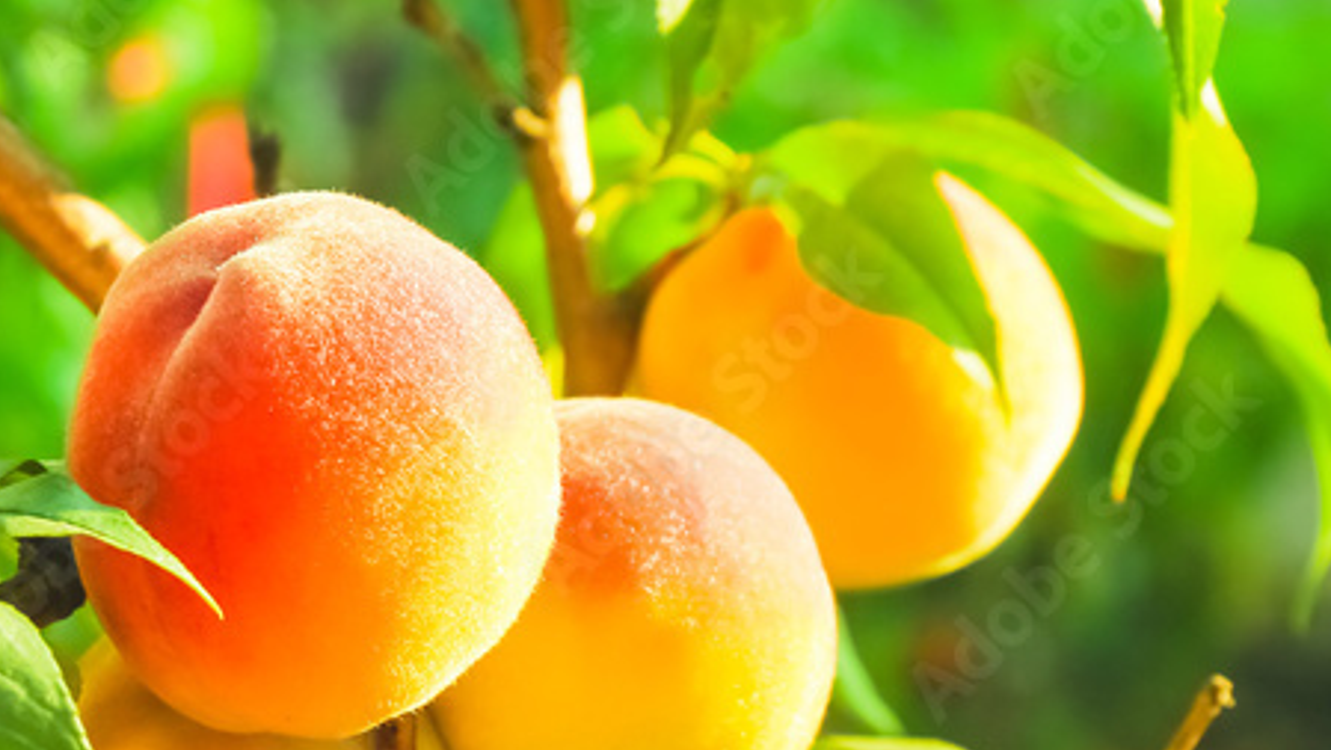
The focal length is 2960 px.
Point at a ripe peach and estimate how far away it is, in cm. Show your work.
Pixel: (312, 463)
Edges: (306, 197), (318, 736)
Span in pixels = √((318 − 306)² + (736 − 197)²) = 539 px
True span ≈ 7.4 cm
Depth = focal length × true span ÷ span in pixels = 2960 × 7.4 ÷ 539 = 40.6 cm
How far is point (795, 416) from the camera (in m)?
0.512
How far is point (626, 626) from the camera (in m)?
0.436
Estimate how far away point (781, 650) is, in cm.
44.3
